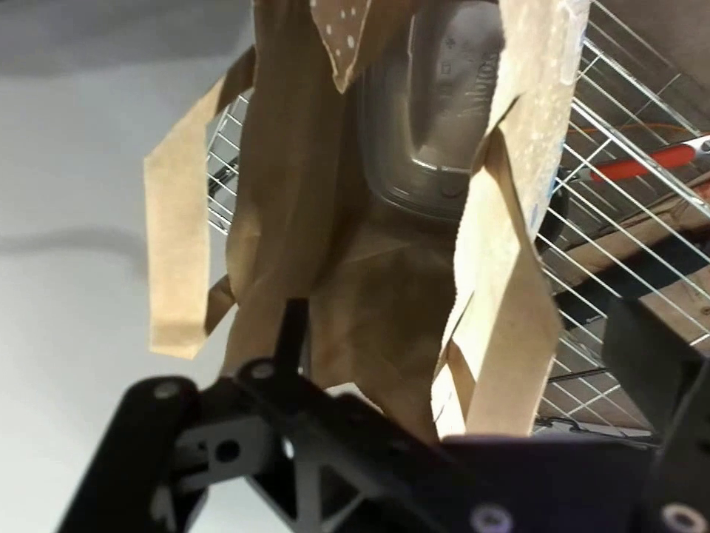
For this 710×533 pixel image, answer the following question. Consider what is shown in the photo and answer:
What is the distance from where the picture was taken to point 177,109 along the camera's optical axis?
3.165 feet

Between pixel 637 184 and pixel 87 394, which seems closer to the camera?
pixel 87 394

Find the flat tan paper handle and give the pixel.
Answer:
[512,347]

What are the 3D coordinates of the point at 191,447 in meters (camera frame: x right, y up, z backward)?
(-0.033, -0.036, -0.108)

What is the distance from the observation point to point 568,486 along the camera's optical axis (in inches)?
3.34

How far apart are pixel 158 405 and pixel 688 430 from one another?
93 millimetres

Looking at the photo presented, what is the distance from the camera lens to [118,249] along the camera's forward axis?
0.759 meters

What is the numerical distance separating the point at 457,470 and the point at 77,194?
31.51 inches

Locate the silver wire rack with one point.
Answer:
(691, 195)

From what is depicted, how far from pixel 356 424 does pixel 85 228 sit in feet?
2.462

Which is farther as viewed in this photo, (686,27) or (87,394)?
(686,27)

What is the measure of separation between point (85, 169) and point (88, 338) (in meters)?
0.259

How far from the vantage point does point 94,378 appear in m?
0.657

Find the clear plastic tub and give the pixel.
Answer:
[431,111]

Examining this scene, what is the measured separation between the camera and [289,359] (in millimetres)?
123

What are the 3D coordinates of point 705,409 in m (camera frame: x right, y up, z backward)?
(0.062, -0.025, -0.095)

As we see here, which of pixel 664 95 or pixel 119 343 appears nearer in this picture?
pixel 119 343

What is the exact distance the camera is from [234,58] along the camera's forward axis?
44.99 inches

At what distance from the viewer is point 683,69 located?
4.237ft

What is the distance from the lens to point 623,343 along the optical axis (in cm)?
15.0
